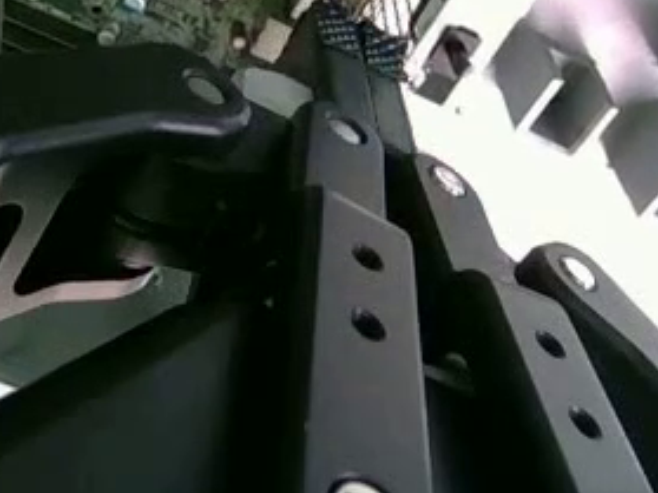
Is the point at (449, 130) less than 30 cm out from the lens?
no

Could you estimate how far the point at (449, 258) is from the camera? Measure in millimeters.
About 110 mm from the camera.

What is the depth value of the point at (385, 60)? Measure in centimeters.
The point at (385, 60) sits about 15.6 cm away.

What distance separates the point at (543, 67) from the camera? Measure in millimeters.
I'd say 367 mm.

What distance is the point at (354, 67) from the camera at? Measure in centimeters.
14.8 cm or so.

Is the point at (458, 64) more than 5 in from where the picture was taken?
yes

